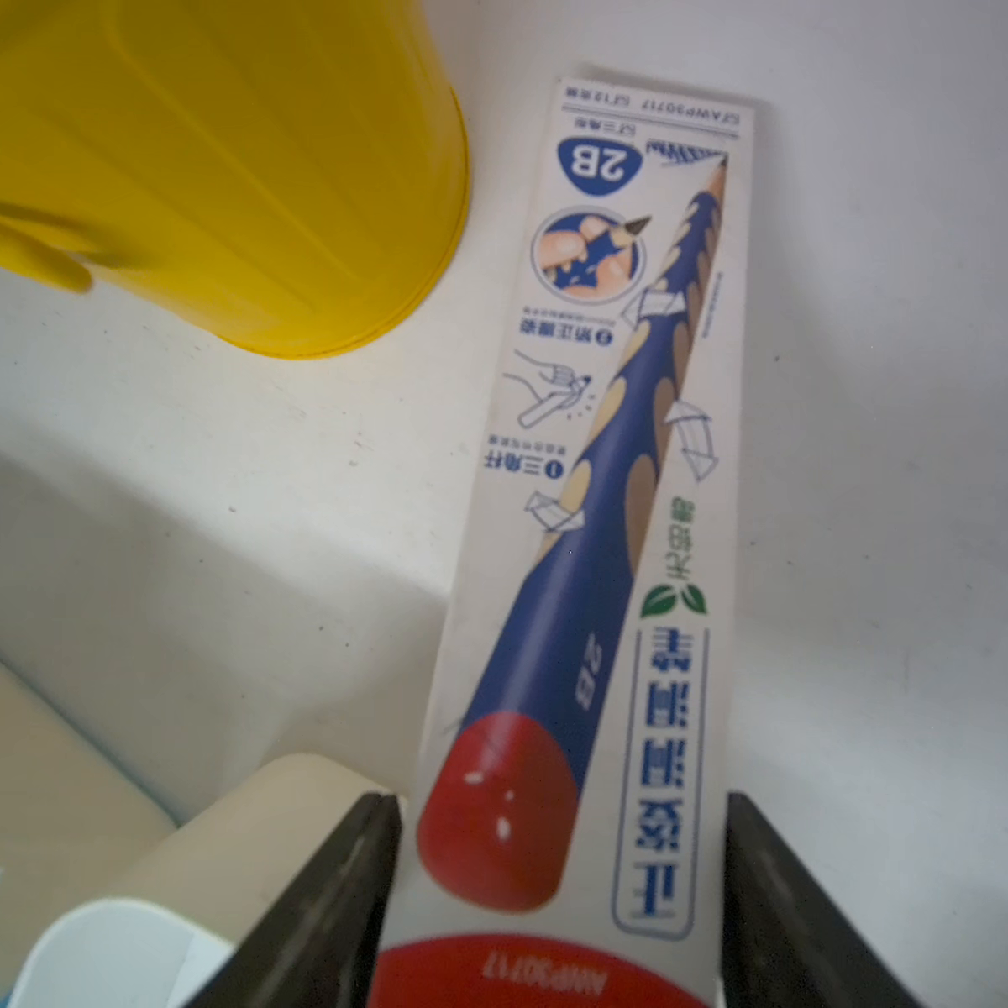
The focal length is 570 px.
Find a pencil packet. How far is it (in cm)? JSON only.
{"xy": [557, 887], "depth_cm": 7.4}
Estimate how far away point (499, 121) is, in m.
0.150
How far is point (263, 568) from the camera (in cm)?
15.3
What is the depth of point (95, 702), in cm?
15.7
